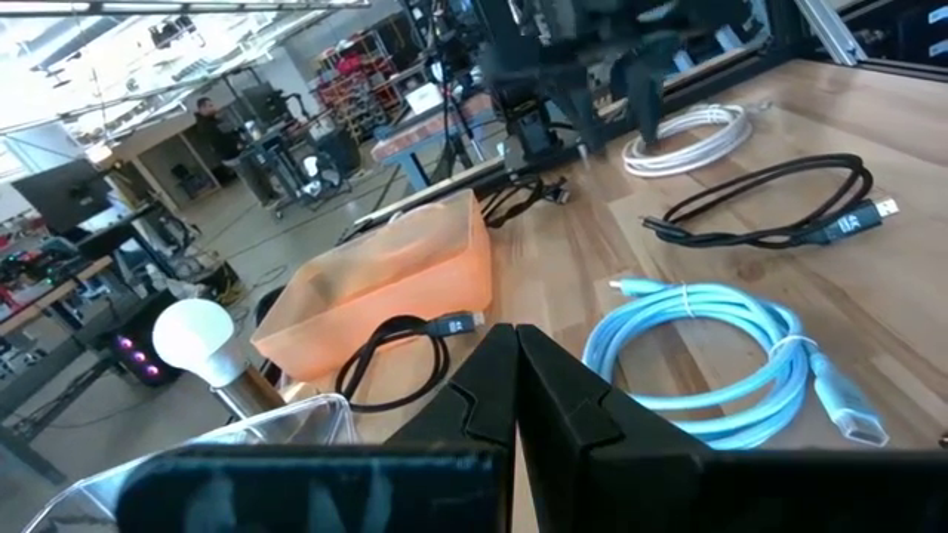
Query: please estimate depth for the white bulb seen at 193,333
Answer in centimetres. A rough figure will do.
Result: 38 cm
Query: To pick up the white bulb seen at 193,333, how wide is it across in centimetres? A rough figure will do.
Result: 7 cm
